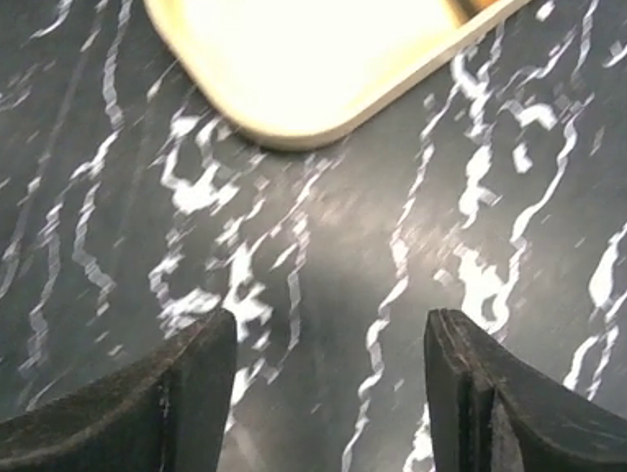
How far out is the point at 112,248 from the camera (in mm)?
276

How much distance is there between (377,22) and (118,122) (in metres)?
0.12

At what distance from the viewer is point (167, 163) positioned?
277 mm

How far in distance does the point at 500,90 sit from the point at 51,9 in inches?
7.66

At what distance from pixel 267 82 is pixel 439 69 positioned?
0.07 metres

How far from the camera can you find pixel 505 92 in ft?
0.92

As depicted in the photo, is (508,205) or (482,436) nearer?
(482,436)

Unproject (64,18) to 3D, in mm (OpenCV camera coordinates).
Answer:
(-104, -91, 280)

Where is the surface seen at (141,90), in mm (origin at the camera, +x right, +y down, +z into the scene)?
(-72, -61, 278)

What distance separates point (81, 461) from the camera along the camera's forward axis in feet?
0.22

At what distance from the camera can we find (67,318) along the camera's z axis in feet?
0.90

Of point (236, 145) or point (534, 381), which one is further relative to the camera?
point (236, 145)

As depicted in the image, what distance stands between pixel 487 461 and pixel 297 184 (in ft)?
0.64

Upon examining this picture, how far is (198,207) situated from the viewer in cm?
27.7

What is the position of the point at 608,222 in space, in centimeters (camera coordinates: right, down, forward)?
(13.2, -0.6, 27.8)

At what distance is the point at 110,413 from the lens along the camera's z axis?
84 millimetres

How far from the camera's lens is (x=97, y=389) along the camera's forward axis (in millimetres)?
95

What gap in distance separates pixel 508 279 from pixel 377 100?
3.88 inches

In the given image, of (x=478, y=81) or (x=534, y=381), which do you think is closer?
(x=534, y=381)

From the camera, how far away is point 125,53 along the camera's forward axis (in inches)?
10.99

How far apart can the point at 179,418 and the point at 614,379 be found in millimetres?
235
